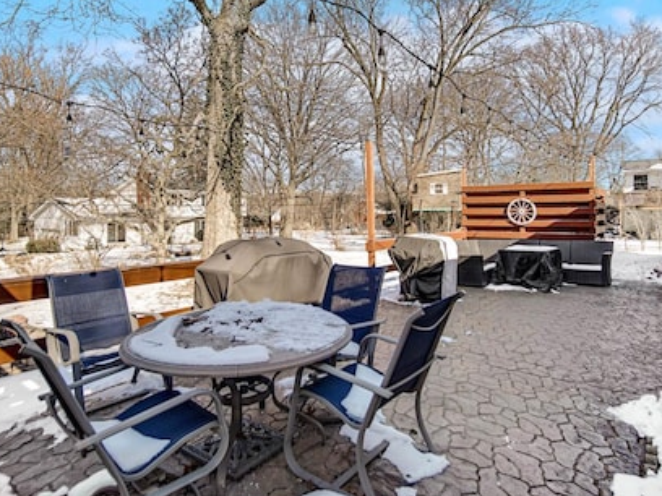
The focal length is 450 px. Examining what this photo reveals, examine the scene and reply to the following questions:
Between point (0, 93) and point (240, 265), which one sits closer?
point (240, 265)

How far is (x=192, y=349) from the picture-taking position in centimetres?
232

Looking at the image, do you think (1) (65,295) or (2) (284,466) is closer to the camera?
(2) (284,466)

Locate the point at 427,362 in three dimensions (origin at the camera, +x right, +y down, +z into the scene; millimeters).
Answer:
(517, 601, 2441)

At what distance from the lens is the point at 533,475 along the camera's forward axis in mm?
2444

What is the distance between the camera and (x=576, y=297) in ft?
23.7

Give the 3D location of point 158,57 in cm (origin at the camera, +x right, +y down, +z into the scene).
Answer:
(-391, -434, 996)

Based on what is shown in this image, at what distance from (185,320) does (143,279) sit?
1.40m

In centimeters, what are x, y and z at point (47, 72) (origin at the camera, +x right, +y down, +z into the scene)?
(-926, -580, 1449)

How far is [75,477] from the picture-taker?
2476 millimetres

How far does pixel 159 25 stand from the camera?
32.6 feet

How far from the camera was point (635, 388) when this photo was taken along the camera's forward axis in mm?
3569

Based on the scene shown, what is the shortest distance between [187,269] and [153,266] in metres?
0.37

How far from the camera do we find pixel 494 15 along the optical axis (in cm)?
1171

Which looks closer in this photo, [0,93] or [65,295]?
[65,295]

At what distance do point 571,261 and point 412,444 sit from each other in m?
7.25

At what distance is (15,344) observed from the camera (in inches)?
135

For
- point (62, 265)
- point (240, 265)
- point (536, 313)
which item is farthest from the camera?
point (62, 265)

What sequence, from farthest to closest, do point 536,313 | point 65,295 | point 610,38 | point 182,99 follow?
point 610,38 > point 182,99 > point 536,313 > point 65,295

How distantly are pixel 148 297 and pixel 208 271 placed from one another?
563 centimetres

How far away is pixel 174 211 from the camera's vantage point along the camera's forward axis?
11435mm

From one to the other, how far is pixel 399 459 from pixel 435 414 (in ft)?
2.22

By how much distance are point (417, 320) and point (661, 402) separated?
2477mm
